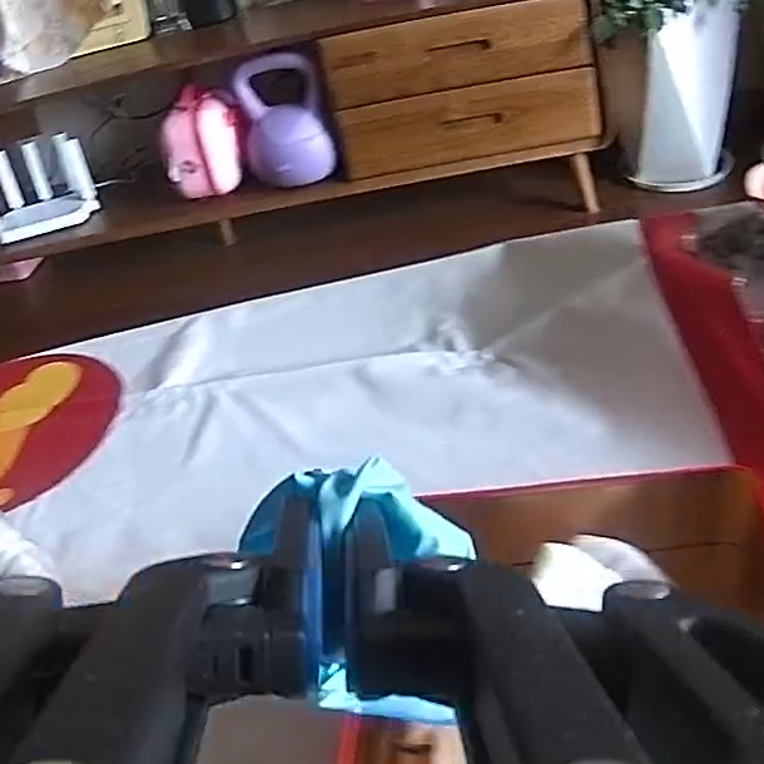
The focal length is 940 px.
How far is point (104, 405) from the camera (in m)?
0.673
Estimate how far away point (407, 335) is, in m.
0.663
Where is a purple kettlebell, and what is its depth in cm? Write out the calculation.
Position in the image: (292, 149)
Endpoints: (266, 55), (299, 186)
Apparent size = sqrt((299 - 266)^2 + (186 - 55)^2) = 135 px
Real size ≈ 25.8 cm
Depth = focal length * real size / apparent size = 940 * 25.8 / 135 = 179.6 cm
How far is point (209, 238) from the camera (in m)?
2.031
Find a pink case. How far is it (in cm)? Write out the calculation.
Position in the image: (202, 127)
Endpoints: (200, 87), (200, 198)
Apparent size = 198 - 87 = 111 px
Real size ≈ 21.8 cm
Depth = focal length * real size / apparent size = 940 * 21.8 / 111 = 184.6 cm
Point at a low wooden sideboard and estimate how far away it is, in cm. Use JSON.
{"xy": [466, 77], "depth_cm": 166.0}
